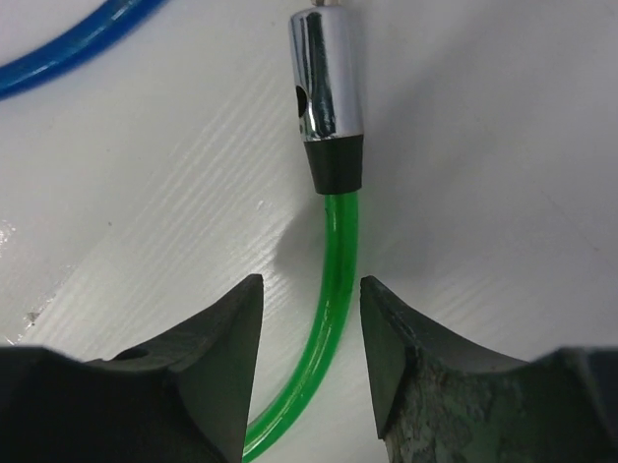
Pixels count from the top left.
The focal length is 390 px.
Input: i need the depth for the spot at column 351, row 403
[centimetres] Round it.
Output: 17cm
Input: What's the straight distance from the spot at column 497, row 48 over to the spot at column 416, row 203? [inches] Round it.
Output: 2in
